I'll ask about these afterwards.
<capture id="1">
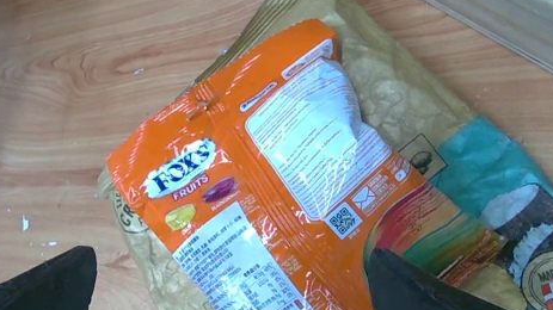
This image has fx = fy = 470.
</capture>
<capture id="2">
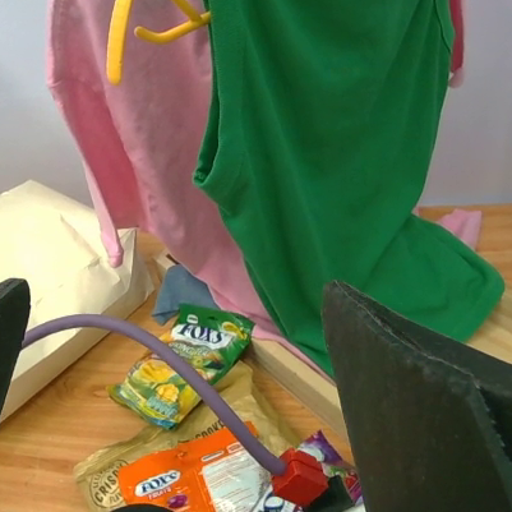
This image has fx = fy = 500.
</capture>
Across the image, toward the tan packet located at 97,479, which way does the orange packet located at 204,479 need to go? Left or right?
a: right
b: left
b
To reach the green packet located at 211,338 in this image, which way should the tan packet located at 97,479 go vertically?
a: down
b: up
b
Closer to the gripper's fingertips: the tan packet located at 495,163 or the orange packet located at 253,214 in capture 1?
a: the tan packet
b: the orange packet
b
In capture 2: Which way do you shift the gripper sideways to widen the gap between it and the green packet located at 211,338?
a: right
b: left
b
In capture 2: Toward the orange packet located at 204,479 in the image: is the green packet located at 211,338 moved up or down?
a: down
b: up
a
